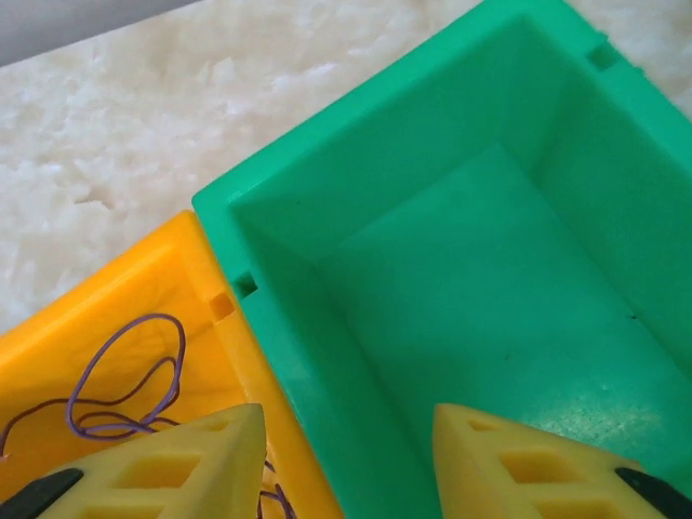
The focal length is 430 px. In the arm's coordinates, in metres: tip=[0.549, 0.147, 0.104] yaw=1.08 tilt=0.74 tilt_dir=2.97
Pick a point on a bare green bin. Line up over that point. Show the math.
Bare green bin: at (488, 249)
Going straight down, the gripper lands at: (406, 399)
Offset right in the picture ≈ 0.037 m
Offset up in the picture ≈ 0.061 m
Picture right, in the arm's axes = (cos(yaw), sin(yaw)) = (cos(1.08), sin(1.08)) = (0.471, 0.882)
Picture up, in the arm's axes = (-sin(yaw), cos(yaw)) = (-0.882, 0.471)
Move = offset right * picture right + offset up * picture up = 0.037 * (0.471, 0.882) + 0.061 * (-0.882, 0.471) = (-0.036, 0.061) m
Goal = tip + move = (0.549, 0.147) + (-0.036, 0.061) = (0.513, 0.208) m
Length of the move = sqrt((-0.036)^2 + 0.061^2) = 0.071 m
Already lined up (within 0.02 m)? 0.071 >= 0.02, so no
